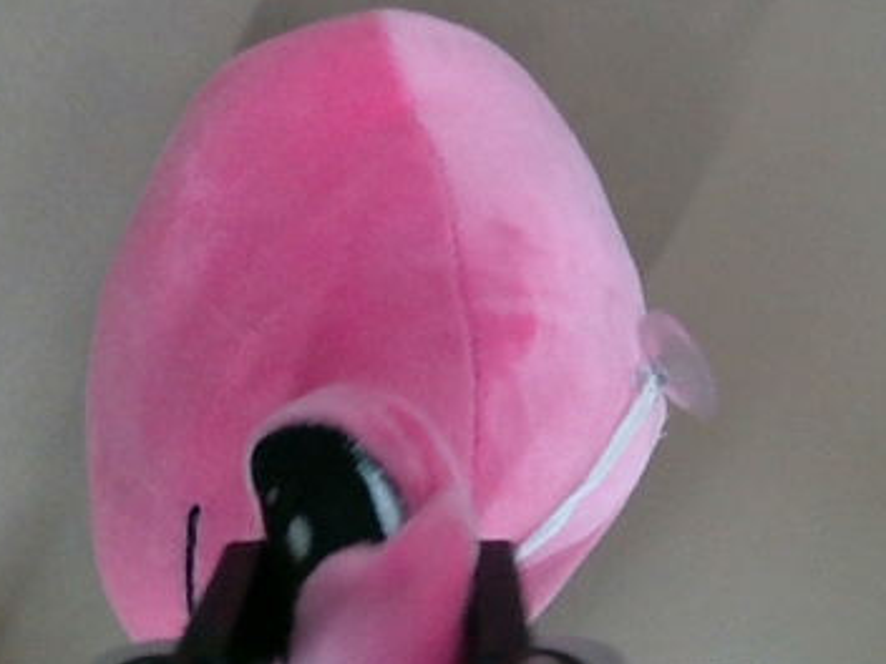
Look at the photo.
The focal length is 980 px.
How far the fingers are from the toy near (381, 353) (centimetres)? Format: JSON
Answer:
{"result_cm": 4.1}
